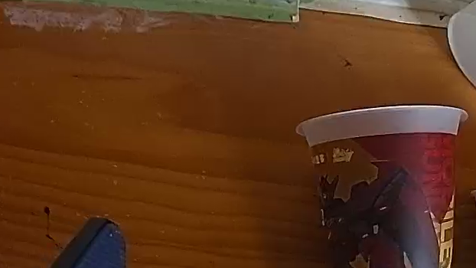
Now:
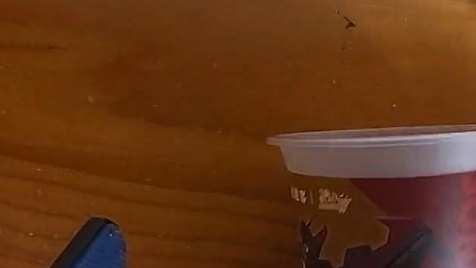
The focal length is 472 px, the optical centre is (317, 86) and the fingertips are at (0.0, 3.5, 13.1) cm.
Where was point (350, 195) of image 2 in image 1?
[352, 149]
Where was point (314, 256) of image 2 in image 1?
[330, 198]
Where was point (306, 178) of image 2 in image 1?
[323, 144]
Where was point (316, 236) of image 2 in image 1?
[331, 184]
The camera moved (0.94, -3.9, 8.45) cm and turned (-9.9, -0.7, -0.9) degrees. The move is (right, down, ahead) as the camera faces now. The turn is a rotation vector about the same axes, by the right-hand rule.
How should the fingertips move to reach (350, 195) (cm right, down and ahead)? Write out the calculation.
Same point in image 1: (352, 149)
Lens distortion: small
Without the rotation = (352, 149) rotated by (9.9, 0.7, 0.9) degrees = (357, 68)
Parallax in y = 68 − 195 = -127 px
Pixels from centre = 68 − 86 = -18 px
Depth = (focal length × move down − pixels from centre × move ahead) ÷ parallax = (472 × (-3.9) − (-18) × 8.45) ÷ (-127) = (-1840.8 − (-152.1)) ÷ (-127) = -1688.7 ÷ (-127) = 13.3 cm
Right of the camera = (x − centre x) × depth ÷ focal length = (350 − 317) × 13.3 ÷ 472 = 0.9 cm
Down from the camera = (y − centre y) × depth ÷ focal length = (195 − 86) × 13.3 ÷ 472 = 3.1 cm
From the fingertips = (right, down, depth) − fingertips = (0.9, 3.1, 13.3) − (0.0, 3.5, 13.1) = (0.9, -0.4, 0.2) cm
If I closed now, would that point be between the fingertips? yes
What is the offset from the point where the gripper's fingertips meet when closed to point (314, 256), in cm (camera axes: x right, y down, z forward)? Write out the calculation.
Same point in image 1: (330, 198)
Lens distortion: small
Without the rotation = (330, 198) rotated by (9.9, 0.7, 0.9) degrees = (334, 115)
Parallax in y = 115 − 256 = -141 px
Pixels from centre = 115 − 86 = 29 px
Depth = (focal length × move down − pixels from centre × move ahead) ÷ parallax = (472 × (-3.9) − 29 × 8.45) ÷ (-141) = (-1840.8 − 245.05) ÷ (-141) = -2085.85 ÷ (-141) = 14.8 cm
Right of the camera ≈ -0.1 cm
Down from the camera ≈ 5.6 cm
From the fingertips = (right, down, depth) − fingertips = (-0.1, 5.6, 14.8) − (0.0, 3.5, 13.1) = (-0.1, 2.1, 1.7) cm
If I closed now, would that point be between the fingertips? no
